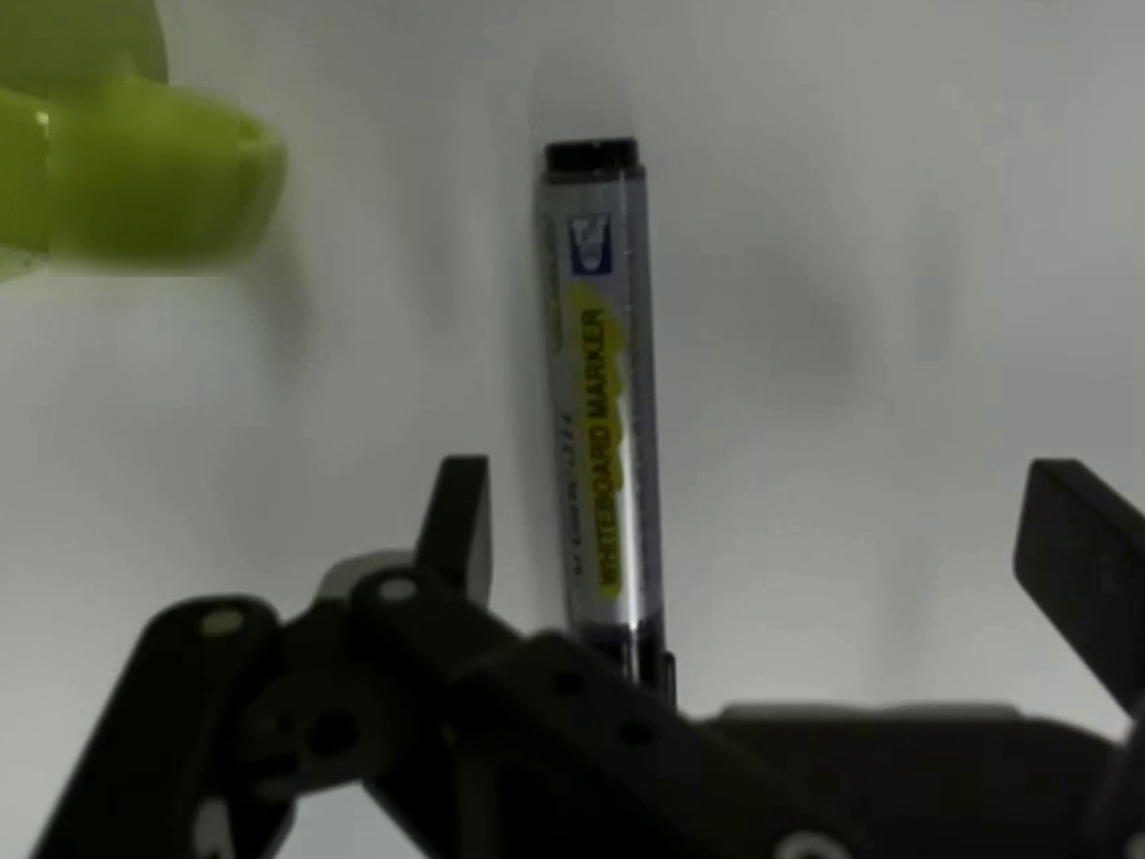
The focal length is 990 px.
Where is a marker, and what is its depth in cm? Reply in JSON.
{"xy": [592, 212], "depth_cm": 16.9}
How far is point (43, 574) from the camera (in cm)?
20.8
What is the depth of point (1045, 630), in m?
0.204
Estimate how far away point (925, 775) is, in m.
0.089
